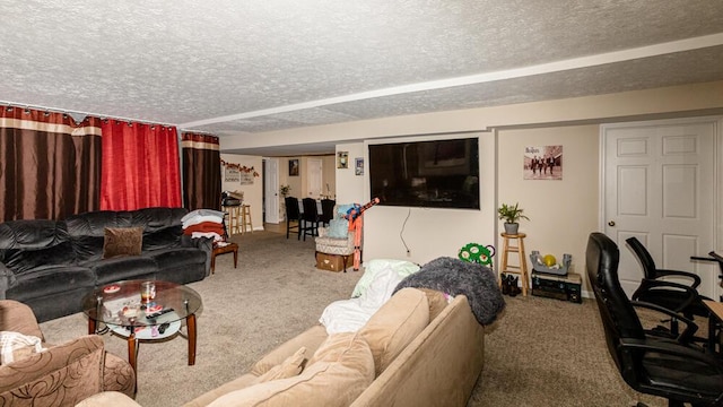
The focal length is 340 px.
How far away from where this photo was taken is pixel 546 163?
420 cm

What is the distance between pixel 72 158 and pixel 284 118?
296 cm

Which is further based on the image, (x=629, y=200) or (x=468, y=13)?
(x=629, y=200)

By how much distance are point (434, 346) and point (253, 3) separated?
1940 millimetres

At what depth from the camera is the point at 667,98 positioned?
318 centimetres

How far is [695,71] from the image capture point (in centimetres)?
275

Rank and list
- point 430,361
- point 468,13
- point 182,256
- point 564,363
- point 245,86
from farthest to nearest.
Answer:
point 182,256 → point 245,86 → point 564,363 → point 468,13 → point 430,361

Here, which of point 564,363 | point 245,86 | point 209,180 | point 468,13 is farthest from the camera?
point 209,180

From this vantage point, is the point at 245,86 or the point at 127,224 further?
the point at 127,224

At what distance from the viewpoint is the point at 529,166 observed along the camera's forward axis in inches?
169

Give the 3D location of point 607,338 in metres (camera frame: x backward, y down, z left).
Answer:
(-1.92, 0.77, -1.40)

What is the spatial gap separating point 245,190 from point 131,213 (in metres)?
3.83

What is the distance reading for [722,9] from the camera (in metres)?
1.88

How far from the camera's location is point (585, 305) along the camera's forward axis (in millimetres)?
3713

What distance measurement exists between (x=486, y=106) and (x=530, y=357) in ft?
9.16

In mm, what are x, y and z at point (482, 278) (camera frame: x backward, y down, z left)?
(-2193, 488, -788)

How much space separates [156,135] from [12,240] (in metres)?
2.54

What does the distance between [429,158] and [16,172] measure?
5.28m

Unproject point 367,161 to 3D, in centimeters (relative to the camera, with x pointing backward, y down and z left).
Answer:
(-532, -67, -10)

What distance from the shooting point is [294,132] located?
5898 millimetres

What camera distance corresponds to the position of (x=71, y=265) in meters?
3.74

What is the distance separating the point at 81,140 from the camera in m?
4.75

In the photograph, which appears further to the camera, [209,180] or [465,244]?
[209,180]
